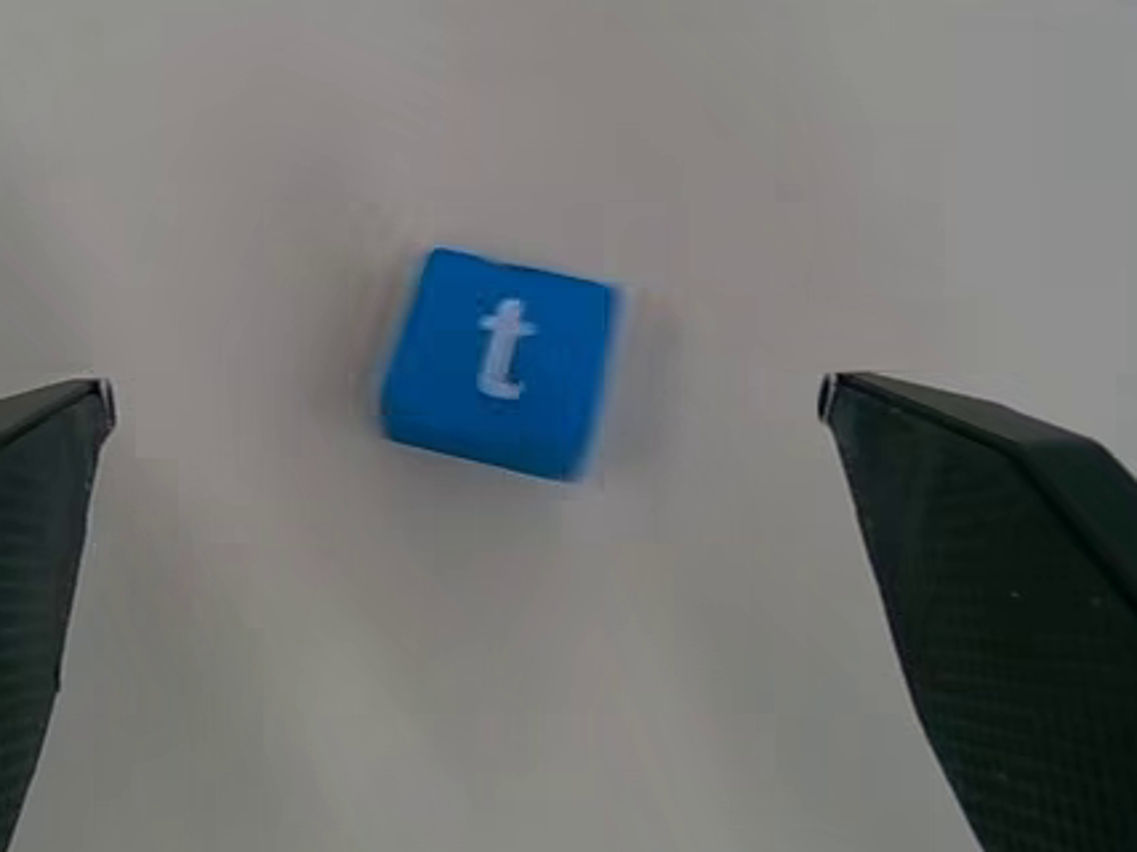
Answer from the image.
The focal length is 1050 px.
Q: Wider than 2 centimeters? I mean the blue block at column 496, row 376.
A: yes
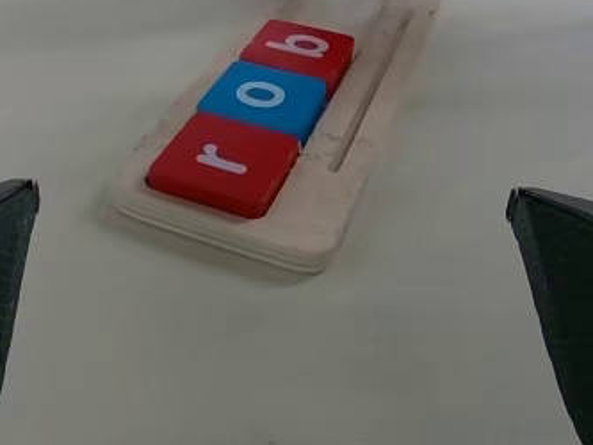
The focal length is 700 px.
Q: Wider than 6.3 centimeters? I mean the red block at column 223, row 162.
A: no
